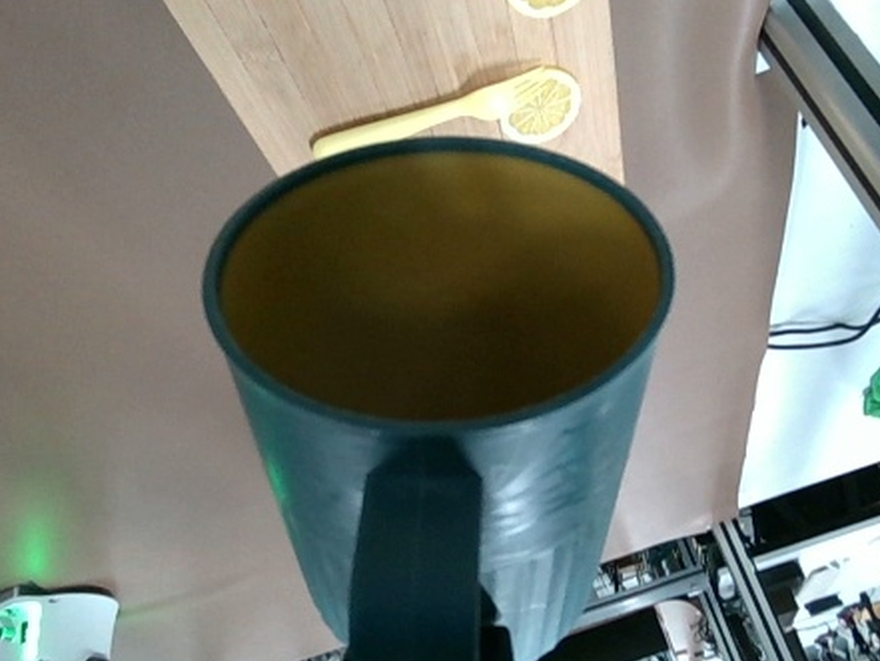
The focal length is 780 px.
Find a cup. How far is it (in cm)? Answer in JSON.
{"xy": [438, 310], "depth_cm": 18.1}
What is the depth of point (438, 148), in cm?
15.5
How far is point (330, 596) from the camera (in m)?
0.153
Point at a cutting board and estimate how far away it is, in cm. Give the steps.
Pixel: (336, 30)
Endpoints: (191, 42), (610, 47)
Size in pixels = √((610 − 191)² + (47 − 42)²) = 419 px
Actual size ≈ 25.7 cm
Distance from the camera = focal length × actual size ÷ size in pixels = 780 × 25.7 ÷ 419 = 47.8 cm
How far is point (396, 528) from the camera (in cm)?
10.9
